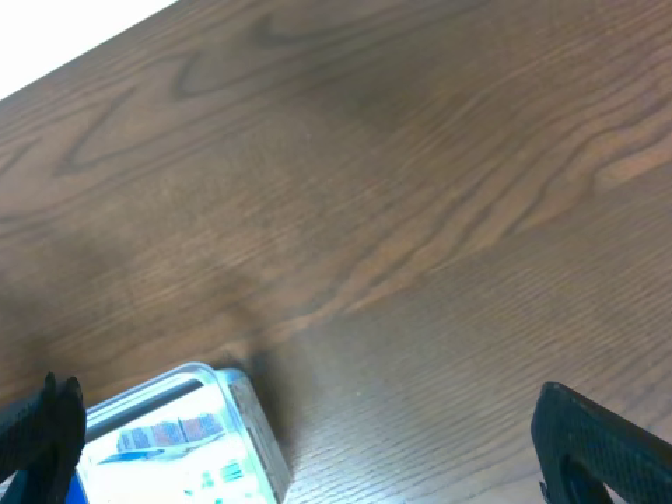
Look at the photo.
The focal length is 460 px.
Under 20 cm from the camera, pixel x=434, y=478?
nope
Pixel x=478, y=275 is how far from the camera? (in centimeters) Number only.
37.2
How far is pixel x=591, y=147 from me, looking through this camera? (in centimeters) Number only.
37.9
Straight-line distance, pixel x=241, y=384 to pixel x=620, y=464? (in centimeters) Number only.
31.2
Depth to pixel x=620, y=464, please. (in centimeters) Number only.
7.2
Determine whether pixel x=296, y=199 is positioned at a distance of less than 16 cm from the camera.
nope
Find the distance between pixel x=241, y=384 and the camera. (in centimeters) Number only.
35.1
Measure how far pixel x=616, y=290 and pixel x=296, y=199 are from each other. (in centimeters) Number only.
26.4
